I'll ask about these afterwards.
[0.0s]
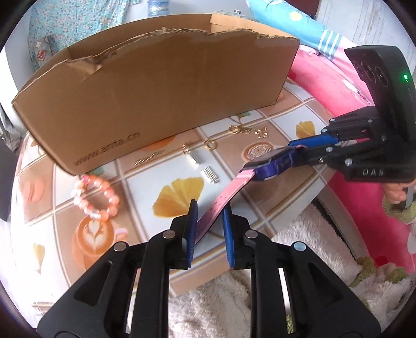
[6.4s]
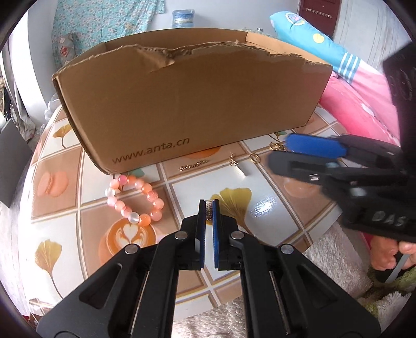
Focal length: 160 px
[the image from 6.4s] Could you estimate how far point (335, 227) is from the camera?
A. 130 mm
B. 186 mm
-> A
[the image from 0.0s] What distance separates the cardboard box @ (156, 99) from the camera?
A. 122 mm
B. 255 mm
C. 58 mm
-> A
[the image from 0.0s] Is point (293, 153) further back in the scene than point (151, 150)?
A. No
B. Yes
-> A
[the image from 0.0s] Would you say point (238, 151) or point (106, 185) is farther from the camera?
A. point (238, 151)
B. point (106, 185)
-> A
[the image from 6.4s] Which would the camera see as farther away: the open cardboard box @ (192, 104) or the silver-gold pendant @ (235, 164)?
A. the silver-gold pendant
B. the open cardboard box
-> A
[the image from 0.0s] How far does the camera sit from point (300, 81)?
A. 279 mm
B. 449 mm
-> A
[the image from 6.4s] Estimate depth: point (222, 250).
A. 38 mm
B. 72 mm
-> B
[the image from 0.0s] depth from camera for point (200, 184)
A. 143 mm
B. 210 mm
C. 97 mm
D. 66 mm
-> A
